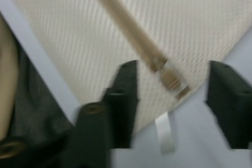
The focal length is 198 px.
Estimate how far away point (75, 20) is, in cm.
16.8
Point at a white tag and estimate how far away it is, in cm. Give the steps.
Position in the image: (164, 133)
Endpoints: (161, 116), (168, 153)
Span in the image = √((168 − 161)² + (153 − 116)²) = 38 px
Physical span ≈ 2.8 cm
Distance from the camera = focal length × physical span / span in the image = 198 × 2.8 / 38 = 14.6 cm
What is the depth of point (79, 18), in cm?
16.8
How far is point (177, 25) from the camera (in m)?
0.16
